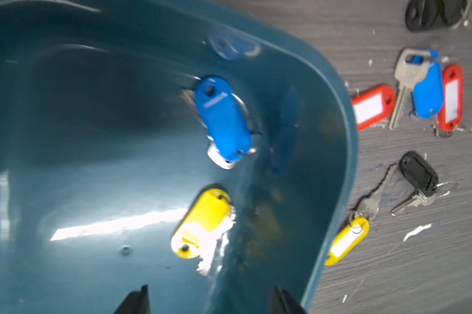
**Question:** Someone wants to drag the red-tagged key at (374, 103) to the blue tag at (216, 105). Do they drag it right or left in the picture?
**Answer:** Left.

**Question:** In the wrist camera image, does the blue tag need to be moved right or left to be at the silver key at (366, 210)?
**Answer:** Right.

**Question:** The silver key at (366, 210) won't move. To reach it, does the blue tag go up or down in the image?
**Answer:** Down.

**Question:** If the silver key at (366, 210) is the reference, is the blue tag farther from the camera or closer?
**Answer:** Closer.

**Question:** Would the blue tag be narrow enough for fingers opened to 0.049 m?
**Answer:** Yes.

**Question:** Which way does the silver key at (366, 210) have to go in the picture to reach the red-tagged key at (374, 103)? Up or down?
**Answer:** Up.

